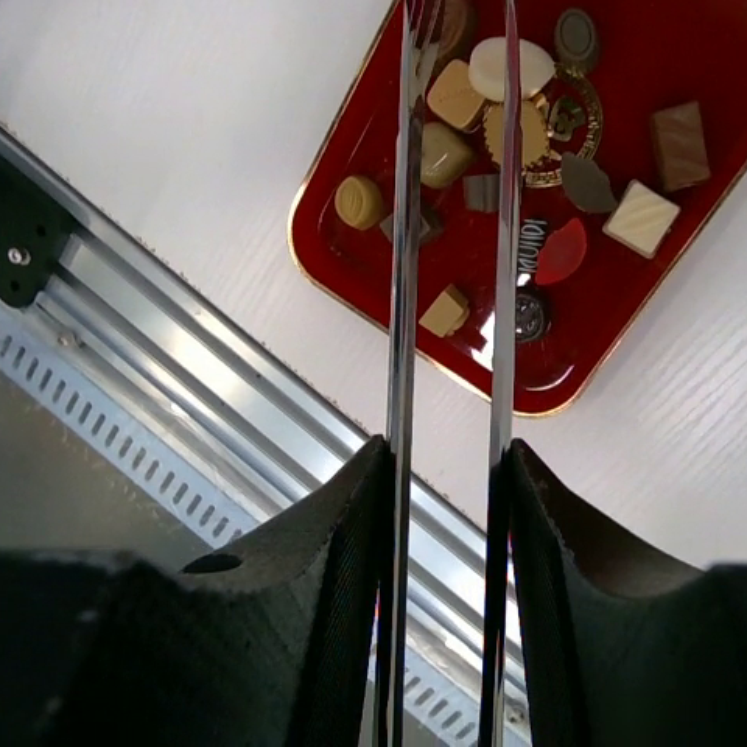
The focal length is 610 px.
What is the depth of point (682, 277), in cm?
28.4
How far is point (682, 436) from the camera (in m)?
0.303
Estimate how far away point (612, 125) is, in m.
0.272
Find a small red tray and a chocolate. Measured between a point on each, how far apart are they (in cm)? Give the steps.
Small red tray: pixel (741, 58), depth ≈ 25.4 cm
Chocolate: pixel (679, 136), depth ≈ 25.4 cm
Difference across the image ≈ 4.3 cm
Depth difference = 25.4 - 25.4 = 0.0 cm
Distance = √(difference across the image² + depth difference²) = √(4.3² + 0.0²) = 4.3 cm
